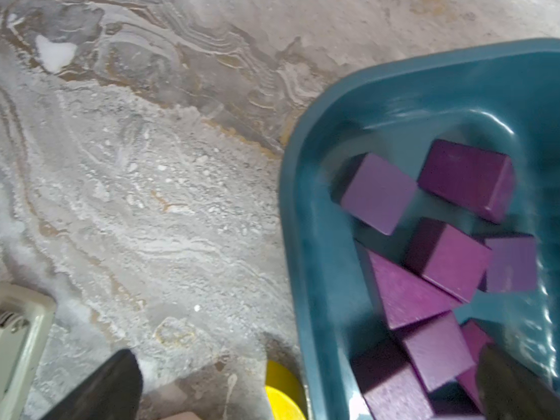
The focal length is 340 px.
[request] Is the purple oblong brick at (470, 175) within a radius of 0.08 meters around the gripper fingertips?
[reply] no
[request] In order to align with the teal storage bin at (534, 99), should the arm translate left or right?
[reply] Right, I think.
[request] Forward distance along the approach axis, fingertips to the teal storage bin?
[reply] The teal storage bin is 0.115 meters ahead.
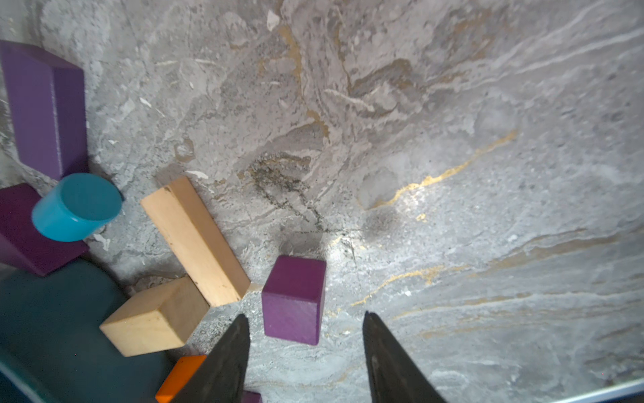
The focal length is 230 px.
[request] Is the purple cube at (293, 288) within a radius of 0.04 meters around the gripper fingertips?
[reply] yes
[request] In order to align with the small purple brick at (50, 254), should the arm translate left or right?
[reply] Left, I think.
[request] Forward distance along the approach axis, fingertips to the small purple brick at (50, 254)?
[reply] The small purple brick at (50, 254) is 0.056 meters ahead.
